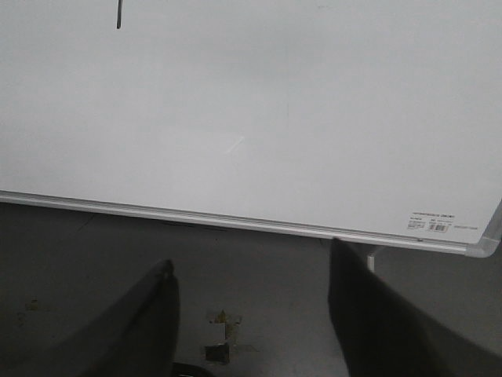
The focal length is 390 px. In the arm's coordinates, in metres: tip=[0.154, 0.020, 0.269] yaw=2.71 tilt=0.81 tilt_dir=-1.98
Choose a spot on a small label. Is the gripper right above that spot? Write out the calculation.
Small label: pixel (427, 221)
Going straight down, the gripper lands at: (265, 358)
Gap right in the picture ≈ 0.187 m
Gap up in the picture ≈ 0.123 m
Picture right, in the arm's axes = (cos(yaw), sin(yaw)) = (cos(2.71), sin(2.71)) = (-0.908, 0.418)
Picture up, in the arm's axes = (-sin(yaw), cos(yaw)) = (-0.418, -0.908)
Move = gap right * picture right + gap up * picture up = 0.187 * (-0.908, 0.418) + 0.123 * (-0.418, -0.908) = (-0.221, -0.034) m
New position = tip + move = (0.154, 0.020) + (-0.221, -0.034) = (-0.067, -0.014) m
Distance to move = sqrt((-0.221)^2 + (-0.034)^2) = 0.224 m
Lined up (within 0.02 m)? 0.224 >= 0.02, so no
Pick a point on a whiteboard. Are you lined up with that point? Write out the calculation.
Whiteboard: pixel (328, 118)
Going straight down, the gripper lands at: (265, 358)
Gap right in the picture ≈ 0.069 m
Gap up in the picture ≈ 0.198 m
Picture right, in the arm's axes = (cos(yaw), sin(yaw)) = (cos(2.71), sin(2.71)) = (-0.908, 0.418)
Picture up, in the arm's axes = (-sin(yaw), cos(yaw)) = (-0.418, -0.908)
Move = gap right * picture right + gap up * picture up = 0.069 * (-0.908, 0.418) + 0.198 * (-0.418, -0.908) = (-0.145, -0.151) m
New position = tip + move = (0.154, 0.020) + (-0.145, -0.151) = (0.009, -0.131) m
Distance to move = sqrt((-0.145)^2 + (-0.151)^2) = 0.209 m
Lined up (within 0.02 m)? 0.209 >= 0.02, so no
